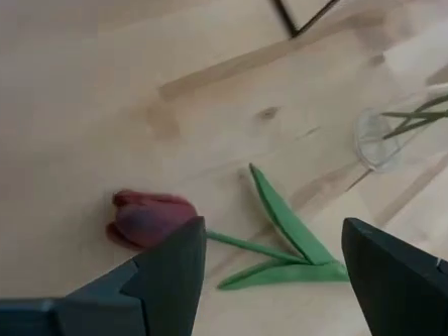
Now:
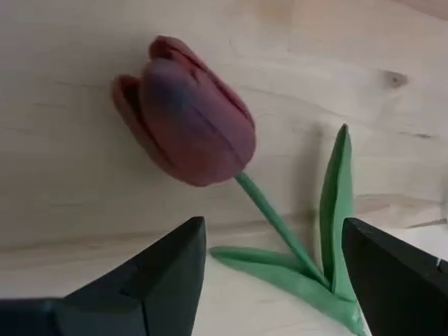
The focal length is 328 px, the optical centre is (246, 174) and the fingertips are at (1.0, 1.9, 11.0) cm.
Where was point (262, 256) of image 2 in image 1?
[252, 270]
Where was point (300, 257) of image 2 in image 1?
[278, 257]
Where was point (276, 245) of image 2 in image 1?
[258, 258]
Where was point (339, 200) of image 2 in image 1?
[277, 212]
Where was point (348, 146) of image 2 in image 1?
[260, 174]
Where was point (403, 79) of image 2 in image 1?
[273, 110]
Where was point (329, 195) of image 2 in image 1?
[270, 212]
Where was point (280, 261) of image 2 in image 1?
[266, 266]
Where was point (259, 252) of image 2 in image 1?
[249, 269]
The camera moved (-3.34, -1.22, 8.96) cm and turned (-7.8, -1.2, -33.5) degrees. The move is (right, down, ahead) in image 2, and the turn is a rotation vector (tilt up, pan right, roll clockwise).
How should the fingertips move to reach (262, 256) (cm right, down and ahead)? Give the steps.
Match in image 1: (252, 270)
Lens distortion: small
With the camera's turn undone = (252, 270) rotated by (7.8, 1.2, 33.5) degrees = (218, 215)
Shift in x = 218 - 262 = -44 px
Pixels from centre = 218 - 246 = -28 px
Depth = (focal length * move right - pixels from centre * move ahead) / shift = (328 * (-3.34) - (-28) * 8.96) / (-44) = (-1095.52 - (-250.88)) / (-44) = -844.64 / (-44) = 19.2 cm
Right of the camera = (x - centre x) * depth / focal length = (262 - 246) * 19.2 / 328 = 0.9 cm
Down from the camera = (y - centre y) * depth / focal length = (256 - 174) * 19.2 / 328 = 4.8 cm
From the fingertips = (right, down, depth) - fingertips = (0.9, 4.8, 19.2) - (1.0, 1.9, 11.0) = (-0.1, 2.9, 8.2) cm
Would closing now pinch that exact spot? no
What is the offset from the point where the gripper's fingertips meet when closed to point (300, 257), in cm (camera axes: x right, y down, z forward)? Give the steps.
Match in image 1: (278, 257)
Lens distortion: small
With the camera's turn undone = (278, 257) rotated by (7.8, 1.2, 33.5) degrees = (246, 219)
Shift in x = 246 - 300 = -54 px
Pixels from centre = 246 - 246 = 0 px
Depth = (focal length * move right - pixels from centre * move ahead) / shift = (328 * (-3.34) - 0 * 8.96) / (-54) = (-1095.52 - 0) / (-54) = -1095.52 / (-54) = 20.3 cm
Right of the camera = (x - centre x) * depth / focal length = (300 - 246) * 20.3 / 328 = 3.3 cm
Down from the camera = (y - centre y) * depth / focal length = (257 - 174) * 20.3 / 328 = 5.1 cm
From the fingertips = (right, down, depth) - fingertips = (3.3, 5.1, 20.3) - (1.0, 1.9, 11.0) = (2.3, 3.2, 9.3) cm
Would closing now pinch that exact spot? no
